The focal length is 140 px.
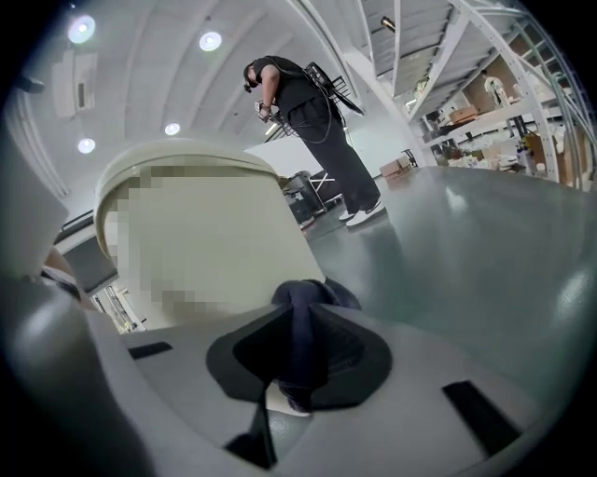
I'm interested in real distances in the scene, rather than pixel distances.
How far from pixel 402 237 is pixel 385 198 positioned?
0.937 metres

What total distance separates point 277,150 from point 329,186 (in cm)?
205.3

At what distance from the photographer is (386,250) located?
0.522m

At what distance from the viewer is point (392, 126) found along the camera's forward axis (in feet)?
12.085

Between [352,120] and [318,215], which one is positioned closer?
[318,215]

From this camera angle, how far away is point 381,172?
2411 millimetres

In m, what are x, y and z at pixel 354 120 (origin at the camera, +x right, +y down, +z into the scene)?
(2.022, -4.226, 4.225)

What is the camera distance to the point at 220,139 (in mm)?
5634

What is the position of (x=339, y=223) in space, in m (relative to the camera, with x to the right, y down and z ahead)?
(0.397, -0.105, 1.392)

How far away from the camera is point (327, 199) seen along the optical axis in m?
2.716

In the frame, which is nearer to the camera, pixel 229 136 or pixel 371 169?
pixel 371 169

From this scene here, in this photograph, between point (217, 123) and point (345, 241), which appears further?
point (217, 123)

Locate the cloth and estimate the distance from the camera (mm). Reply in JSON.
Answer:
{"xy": [300, 312], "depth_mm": 103}

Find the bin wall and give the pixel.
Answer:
(206, 234)

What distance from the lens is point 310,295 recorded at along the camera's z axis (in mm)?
110

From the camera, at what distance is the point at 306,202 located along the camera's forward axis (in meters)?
2.619

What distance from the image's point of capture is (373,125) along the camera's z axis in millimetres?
3993

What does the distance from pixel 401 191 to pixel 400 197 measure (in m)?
0.246

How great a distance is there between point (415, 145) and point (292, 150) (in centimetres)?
276.8
